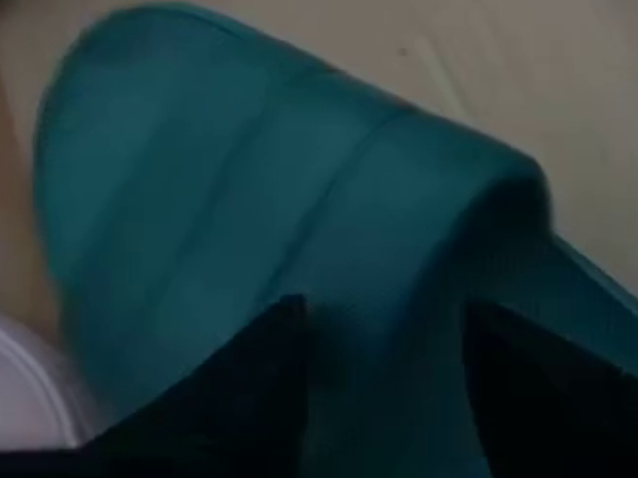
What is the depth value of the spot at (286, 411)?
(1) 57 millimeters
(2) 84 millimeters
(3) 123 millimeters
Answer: 2
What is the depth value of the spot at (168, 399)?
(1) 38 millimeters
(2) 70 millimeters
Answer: 2
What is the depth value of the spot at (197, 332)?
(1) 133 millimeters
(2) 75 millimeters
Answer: 1
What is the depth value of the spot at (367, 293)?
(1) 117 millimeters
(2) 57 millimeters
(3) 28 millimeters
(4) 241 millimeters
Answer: 1
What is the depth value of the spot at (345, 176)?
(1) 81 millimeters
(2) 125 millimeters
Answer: 2
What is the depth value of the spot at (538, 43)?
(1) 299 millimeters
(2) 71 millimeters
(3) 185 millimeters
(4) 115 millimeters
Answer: 3
